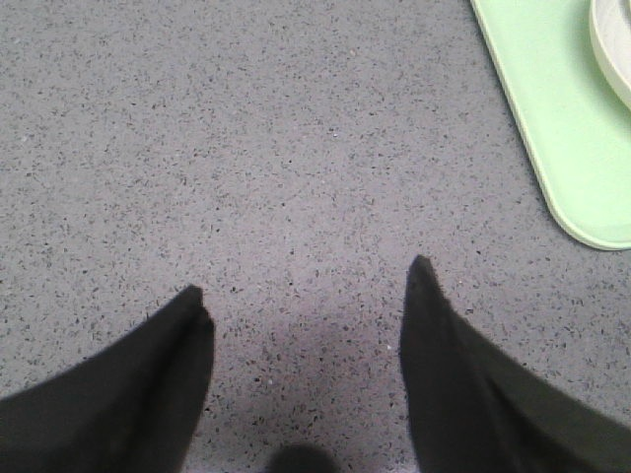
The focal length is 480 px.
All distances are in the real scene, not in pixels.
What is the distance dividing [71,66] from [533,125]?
0.328 m

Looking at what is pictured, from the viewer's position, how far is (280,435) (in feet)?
0.810

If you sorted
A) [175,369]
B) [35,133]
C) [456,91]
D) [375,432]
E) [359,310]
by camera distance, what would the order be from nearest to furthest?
[175,369]
[375,432]
[359,310]
[35,133]
[456,91]

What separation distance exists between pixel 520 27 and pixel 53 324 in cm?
38.2

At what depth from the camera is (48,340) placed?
26.4 cm

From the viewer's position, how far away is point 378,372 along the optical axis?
26.2cm

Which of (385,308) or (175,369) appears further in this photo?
(385,308)

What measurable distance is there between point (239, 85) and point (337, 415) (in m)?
0.227

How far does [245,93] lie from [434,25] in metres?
0.159

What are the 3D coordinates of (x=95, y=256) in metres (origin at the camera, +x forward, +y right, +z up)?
(0.285, -0.130, -0.025)

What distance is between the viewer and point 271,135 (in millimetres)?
327

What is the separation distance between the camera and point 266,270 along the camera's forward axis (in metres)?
0.285

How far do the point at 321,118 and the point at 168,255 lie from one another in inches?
5.42

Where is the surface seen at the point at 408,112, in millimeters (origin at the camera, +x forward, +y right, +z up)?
(340, 65, 72)

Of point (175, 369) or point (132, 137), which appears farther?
point (132, 137)

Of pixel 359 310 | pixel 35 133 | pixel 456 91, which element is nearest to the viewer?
pixel 359 310

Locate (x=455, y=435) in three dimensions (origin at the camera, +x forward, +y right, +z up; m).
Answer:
(0.088, 0.025, -0.040)

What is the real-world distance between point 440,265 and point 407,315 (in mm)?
178

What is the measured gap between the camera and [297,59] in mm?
358

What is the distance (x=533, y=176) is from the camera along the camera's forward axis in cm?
32.1

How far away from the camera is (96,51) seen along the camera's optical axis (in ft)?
1.162

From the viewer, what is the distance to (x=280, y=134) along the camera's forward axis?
0.328 meters

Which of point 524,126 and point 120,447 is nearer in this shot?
point 120,447
